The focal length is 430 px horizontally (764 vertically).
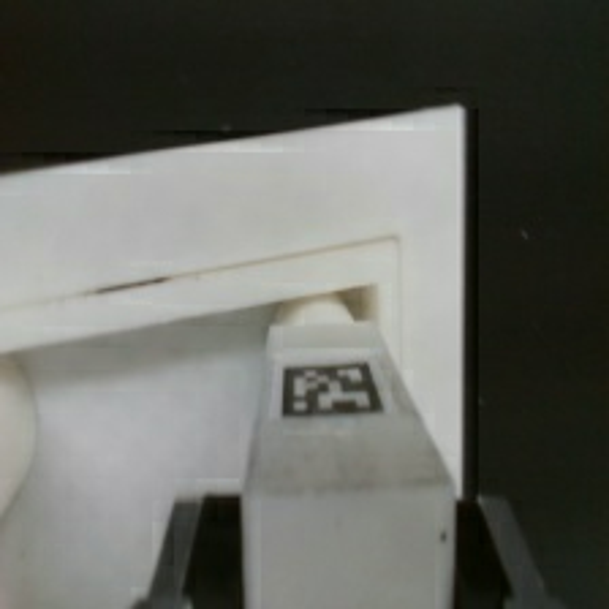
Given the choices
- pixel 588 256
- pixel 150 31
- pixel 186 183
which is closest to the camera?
pixel 186 183

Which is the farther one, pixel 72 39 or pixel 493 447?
pixel 493 447

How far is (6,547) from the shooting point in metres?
0.16

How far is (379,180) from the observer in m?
0.13

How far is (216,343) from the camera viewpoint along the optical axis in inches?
6.23

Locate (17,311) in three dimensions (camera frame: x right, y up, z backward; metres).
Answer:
(-0.084, -0.002, -0.124)

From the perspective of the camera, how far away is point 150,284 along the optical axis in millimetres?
127

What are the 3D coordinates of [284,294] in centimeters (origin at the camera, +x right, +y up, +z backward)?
(-0.8, 0.1, -13.2)

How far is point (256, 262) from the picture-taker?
0.425 feet

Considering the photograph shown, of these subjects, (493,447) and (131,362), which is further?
(493,447)

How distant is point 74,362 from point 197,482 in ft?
0.16

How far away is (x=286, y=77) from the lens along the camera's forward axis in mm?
153

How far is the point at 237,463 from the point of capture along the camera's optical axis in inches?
6.50

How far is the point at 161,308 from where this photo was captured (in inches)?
5.03

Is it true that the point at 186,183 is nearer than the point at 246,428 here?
Yes

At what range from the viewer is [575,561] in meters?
0.19

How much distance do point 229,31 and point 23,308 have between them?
81 mm

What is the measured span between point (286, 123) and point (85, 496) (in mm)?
107

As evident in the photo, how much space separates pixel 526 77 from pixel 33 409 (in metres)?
0.19

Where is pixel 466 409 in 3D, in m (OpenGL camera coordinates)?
(0.065, -0.025, -0.177)

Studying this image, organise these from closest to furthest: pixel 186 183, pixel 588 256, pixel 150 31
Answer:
pixel 186 183, pixel 150 31, pixel 588 256

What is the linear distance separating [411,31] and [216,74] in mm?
71
